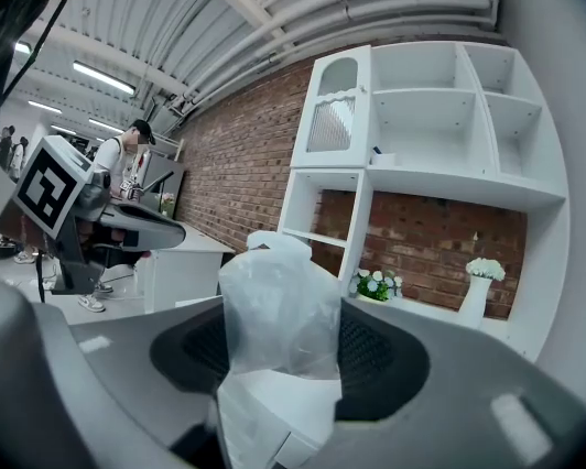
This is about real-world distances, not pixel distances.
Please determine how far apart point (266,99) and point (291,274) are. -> 67.5 inches
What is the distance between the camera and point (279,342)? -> 3.0 inches
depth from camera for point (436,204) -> 23.2 inches
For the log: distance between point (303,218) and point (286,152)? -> 22.7 inches
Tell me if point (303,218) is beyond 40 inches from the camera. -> No
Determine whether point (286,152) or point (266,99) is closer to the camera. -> Point (286,152)
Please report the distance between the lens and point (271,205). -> 43.0 inches
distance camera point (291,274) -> 3.1 inches
